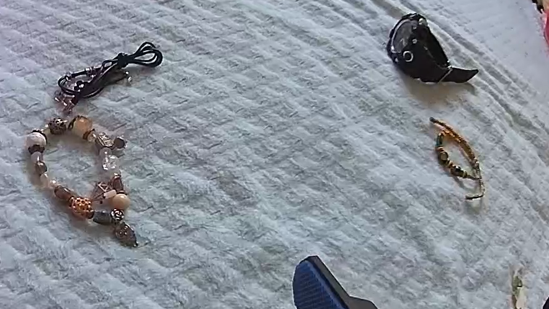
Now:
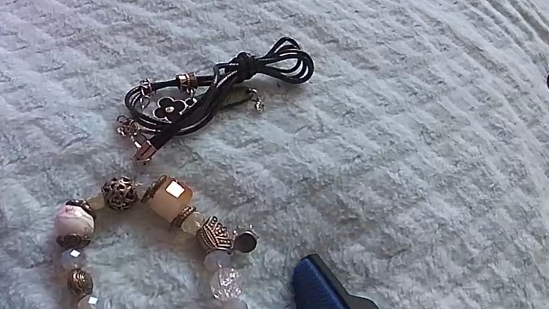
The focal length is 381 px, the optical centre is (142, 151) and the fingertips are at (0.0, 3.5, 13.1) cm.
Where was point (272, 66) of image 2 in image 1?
[138, 59]
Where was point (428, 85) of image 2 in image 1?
[247, 59]
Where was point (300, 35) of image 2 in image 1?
[160, 39]
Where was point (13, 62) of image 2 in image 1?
out of view
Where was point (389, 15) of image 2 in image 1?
[229, 18]
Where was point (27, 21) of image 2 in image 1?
out of view
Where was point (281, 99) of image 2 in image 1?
[143, 76]
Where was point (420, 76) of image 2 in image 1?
[242, 54]
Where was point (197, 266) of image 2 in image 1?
[96, 157]
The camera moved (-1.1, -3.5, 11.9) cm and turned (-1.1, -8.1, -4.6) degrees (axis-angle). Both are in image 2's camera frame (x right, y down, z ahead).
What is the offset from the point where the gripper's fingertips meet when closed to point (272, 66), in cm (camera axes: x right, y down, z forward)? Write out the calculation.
Same point in image 1: (138, 59)
Lens distortion: too large to triangulate
Estimated depth ≈ 14.3 cm
Right of the camera ≈ 5.2 cm
Down from the camera ≈ -3.4 cm
Offset = (right, down, depth) - fingertips = (5.2, -3.4, 14.3) - (0.0, 3.5, 13.1) = (5.2, -6.9, 1.2) cm
Between the fingers? no
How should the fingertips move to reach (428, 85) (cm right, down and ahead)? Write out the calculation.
Same point in image 1: (247, 59)
Lens distortion: too large to triangulate
Estimated depth ≈ 14.0 cm
Right of the camera ≈ 13.4 cm
Down from the camera ≈ -3.1 cm
Offset = (right, down, depth) - fingertips = (13.4, -3.1, 14.0) - (0.0, 3.5, 13.1) = (13.4, -6.6, 0.9) cm
Between the fingers? no
